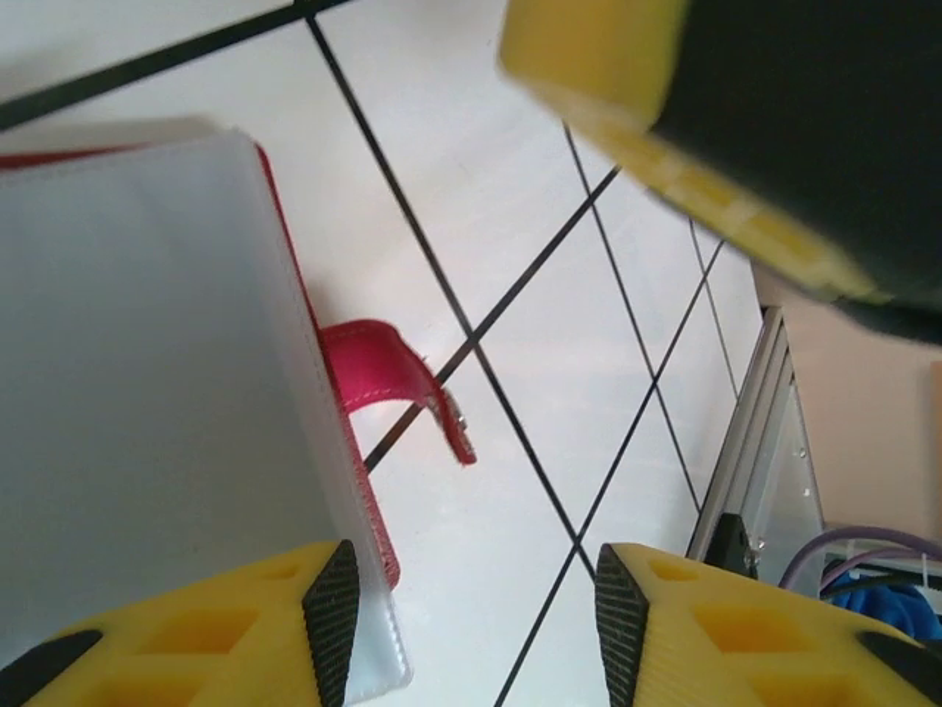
How far is the fingertip position from the red strap near (395, 380)? Answer in centimeters. Just the number. 5.5
What is the fingertip distance to the card holder near (147, 370)? Answer in centimeters. Just the number. 6.8
